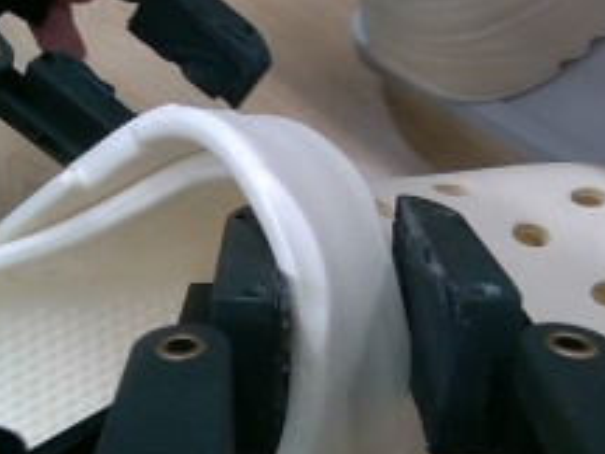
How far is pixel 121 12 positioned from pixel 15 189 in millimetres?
135

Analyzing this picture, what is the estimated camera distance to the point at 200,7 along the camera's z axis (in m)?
0.164

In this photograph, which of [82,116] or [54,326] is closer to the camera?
[82,116]

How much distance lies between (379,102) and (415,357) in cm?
19.8

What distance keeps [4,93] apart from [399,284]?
3.67 inches

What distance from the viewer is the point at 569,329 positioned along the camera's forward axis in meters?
0.076

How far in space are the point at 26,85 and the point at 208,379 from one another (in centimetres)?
9.4

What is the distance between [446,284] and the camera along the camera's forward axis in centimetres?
8.1

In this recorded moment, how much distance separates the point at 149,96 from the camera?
327mm

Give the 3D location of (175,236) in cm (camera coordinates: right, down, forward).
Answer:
(-3.1, 0.2, 14.5)

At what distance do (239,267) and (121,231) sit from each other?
0.065 m

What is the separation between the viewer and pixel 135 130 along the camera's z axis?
0.110 meters

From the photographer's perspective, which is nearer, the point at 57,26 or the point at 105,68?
the point at 57,26

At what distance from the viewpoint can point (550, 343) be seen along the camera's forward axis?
7.4cm

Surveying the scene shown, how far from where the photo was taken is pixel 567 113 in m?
0.232

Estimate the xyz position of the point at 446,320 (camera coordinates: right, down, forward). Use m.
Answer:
(0.019, 0.012, 0.080)

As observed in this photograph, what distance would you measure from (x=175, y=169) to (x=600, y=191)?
127 mm

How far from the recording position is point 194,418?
0.060 meters

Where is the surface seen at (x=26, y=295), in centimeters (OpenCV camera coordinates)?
(-7.3, 1.8, 16.0)

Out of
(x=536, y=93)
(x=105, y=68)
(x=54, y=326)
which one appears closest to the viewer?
(x=54, y=326)

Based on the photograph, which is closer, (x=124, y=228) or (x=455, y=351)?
(x=455, y=351)

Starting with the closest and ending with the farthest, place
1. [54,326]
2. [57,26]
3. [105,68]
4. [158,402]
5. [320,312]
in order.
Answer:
[158,402] < [320,312] < [54,326] < [57,26] < [105,68]

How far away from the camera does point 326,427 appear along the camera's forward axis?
0.273ft
